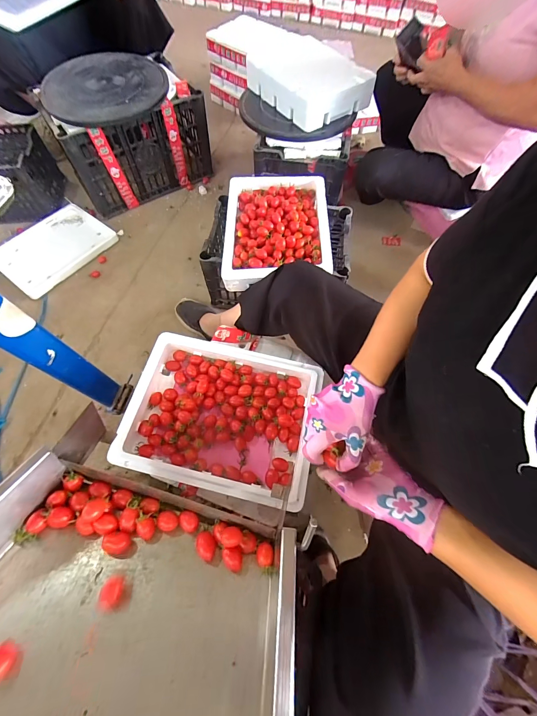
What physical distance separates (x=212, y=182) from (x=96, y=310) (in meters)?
0.669

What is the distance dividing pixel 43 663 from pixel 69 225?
3.854ft

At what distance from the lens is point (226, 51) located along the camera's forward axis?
1151 millimetres

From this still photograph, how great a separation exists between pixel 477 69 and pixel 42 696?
1.292 metres

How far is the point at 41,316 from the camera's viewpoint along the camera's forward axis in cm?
94.5

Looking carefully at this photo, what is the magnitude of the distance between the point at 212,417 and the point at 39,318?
2.468 ft

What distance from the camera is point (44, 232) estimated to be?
3.384ft

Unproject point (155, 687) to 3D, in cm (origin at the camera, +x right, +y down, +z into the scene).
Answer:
(-11.2, 32.4, 32.2)

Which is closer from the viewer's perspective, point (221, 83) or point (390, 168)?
point (390, 168)

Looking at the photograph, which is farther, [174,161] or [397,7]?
[397,7]

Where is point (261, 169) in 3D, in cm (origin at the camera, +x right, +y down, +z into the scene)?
(-2.5, -63.2, 97.0)

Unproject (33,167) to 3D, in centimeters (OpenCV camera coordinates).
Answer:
(-80.0, -65.3, 98.2)

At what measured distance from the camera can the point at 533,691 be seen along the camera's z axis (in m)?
0.601

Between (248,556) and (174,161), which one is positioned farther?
(174,161)

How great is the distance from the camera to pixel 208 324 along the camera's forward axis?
0.835m

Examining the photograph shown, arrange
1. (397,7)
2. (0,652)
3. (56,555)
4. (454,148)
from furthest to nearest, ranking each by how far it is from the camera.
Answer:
(397,7), (454,148), (56,555), (0,652)

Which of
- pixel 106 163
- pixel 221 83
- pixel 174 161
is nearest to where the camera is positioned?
pixel 106 163

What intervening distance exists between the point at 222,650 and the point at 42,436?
71.5cm

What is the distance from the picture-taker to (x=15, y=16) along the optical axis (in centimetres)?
73.8

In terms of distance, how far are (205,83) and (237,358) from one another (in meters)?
1.646

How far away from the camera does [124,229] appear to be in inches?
41.41

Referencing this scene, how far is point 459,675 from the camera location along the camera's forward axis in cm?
31.4

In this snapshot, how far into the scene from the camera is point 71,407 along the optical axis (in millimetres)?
826
